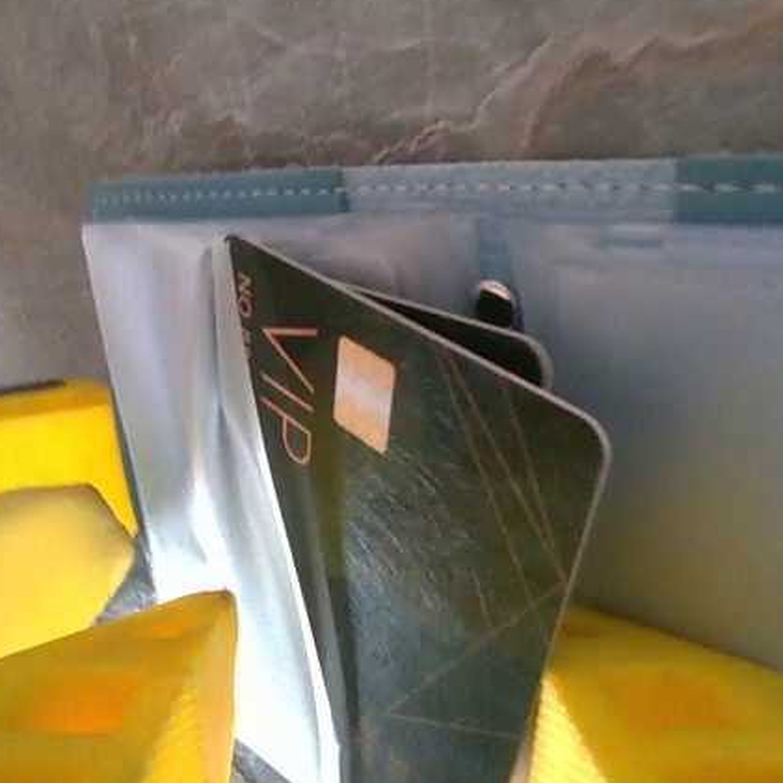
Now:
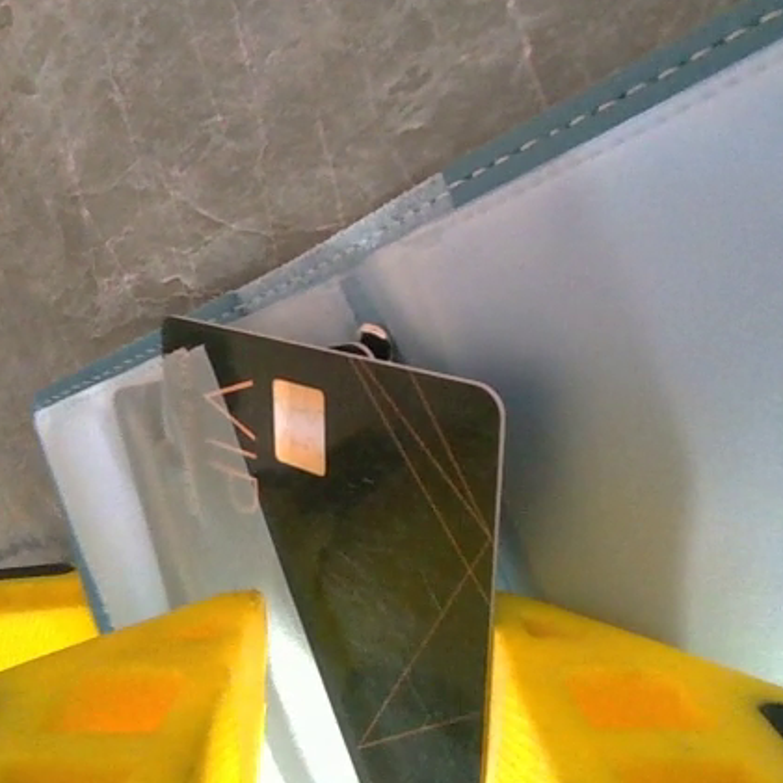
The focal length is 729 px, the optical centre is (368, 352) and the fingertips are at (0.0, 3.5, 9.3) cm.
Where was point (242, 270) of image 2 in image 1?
[308, 103]
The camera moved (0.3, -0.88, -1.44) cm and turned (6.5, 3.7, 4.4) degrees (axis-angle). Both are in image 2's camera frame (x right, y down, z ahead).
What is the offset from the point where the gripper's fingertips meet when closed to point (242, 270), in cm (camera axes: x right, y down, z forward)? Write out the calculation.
In image 1: (308, 103)
Lens distortion: small
Without the rotation = (308, 103) rotated by (-6.5, -3.7, -4.4) degrees = (247, 198)
Shift in y = 198 − 270 = -72 px
Pixels from centre = 198 − 352 = -154 px
Depth = (focal length × move down − pixels from centre × move ahead) ÷ shift = (729 × (-0.88) − (-154) × (-1.44)) ÷ (-72) = (-641.52 − 221.76) ÷ (-72) = -863.28 ÷ (-72) = 12.0 cm
Right of the camera = (x − centre x) × depth ÷ focal length = (242 − 368) × 12.0 ÷ 729 = -2.1 cm
Down from the camera = (y − centre y) × depth ÷ focal length = (270 − 352) × 12.0 ÷ 729 = -1.3 cm
Offset = (right, down, depth) − fingertips = (-2.1, -1.3, 12.0) − (0.0, 3.5, 9.3) = (-2.1, -4.8, 2.7) cm
Between the fingers? no
